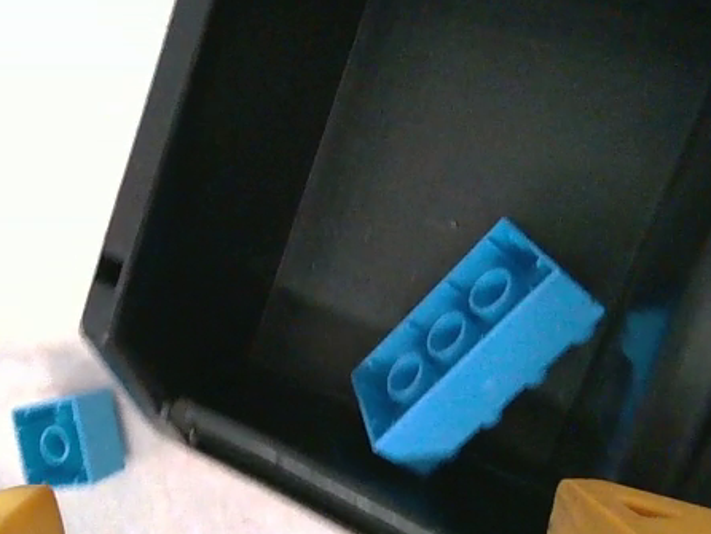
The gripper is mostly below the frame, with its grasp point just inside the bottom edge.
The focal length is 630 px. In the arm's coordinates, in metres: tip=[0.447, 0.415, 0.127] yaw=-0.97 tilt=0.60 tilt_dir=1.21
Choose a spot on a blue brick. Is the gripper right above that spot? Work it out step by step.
Blue brick: pixel (483, 340)
Spot straight below the gripper: (402, 430)
Error right in the picture ~ 0.020 m
Error up in the picture ~ 0.022 m
Picture right, in the arm's axes = (cos(yaw), sin(yaw)) = (cos(-0.97), sin(-0.97)) = (0.565, -0.825)
Picture up, in the arm's axes = (-sin(yaw), cos(yaw)) = (0.825, 0.565)
Move = error right * picture right + error up * picture up = 0.020 * (0.565, -0.825) + 0.022 * (0.825, 0.565) = (0.029, -0.004) m
Goal = tip + move = (0.447, 0.415) + (0.029, -0.004) = (0.476, 0.411) m
Length of the move = sqrt(0.029**2 + (-0.004)**2) = 0.029 m
Lined up (within 0.02 m)? 0.029 >= 0.02, so no
